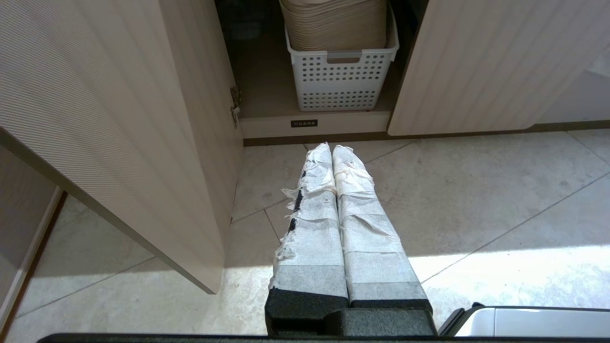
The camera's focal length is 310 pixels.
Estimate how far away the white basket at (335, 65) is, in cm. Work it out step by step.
True size ≈ 24.6 cm
Endpoints: (293, 74), (395, 54)
Size in pixels = √((395 − 293)² + (74 − 54)²) = 104 px
Depth = focal length × true size / size in pixels = 310 × 24.6 / 104 = 73.3 cm
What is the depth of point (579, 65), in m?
0.685
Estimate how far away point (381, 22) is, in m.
0.714
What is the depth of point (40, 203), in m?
0.761
